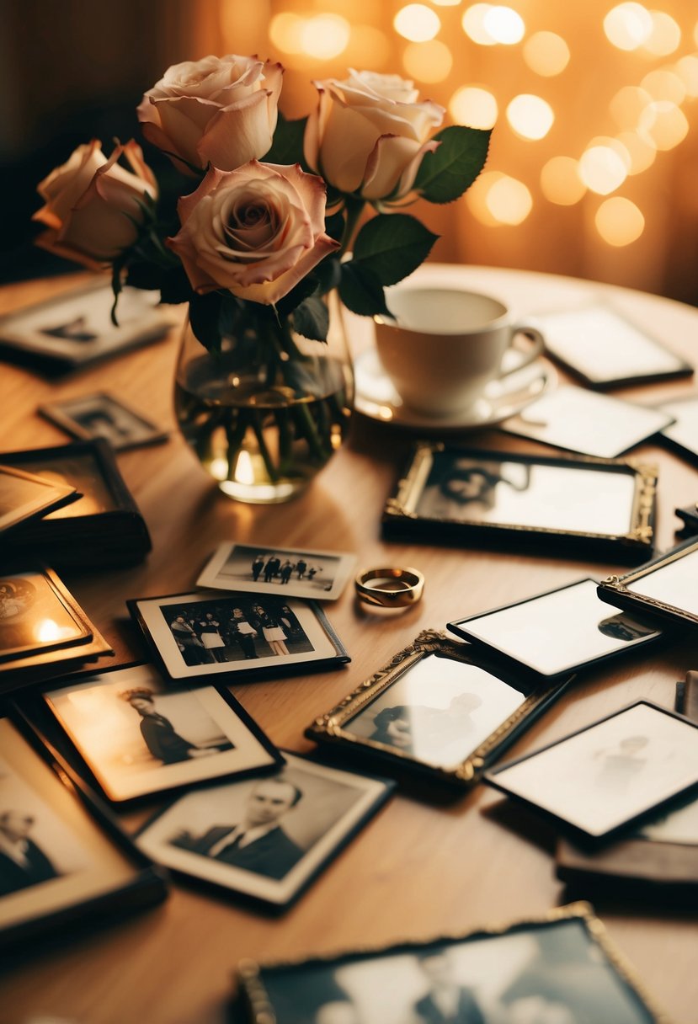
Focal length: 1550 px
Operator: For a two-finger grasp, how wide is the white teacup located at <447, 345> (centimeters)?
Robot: 10.5
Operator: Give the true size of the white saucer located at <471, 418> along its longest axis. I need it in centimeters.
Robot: 13.5
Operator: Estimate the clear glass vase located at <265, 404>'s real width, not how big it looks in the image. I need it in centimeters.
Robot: 10.8
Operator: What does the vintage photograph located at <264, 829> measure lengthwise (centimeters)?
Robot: 11.0
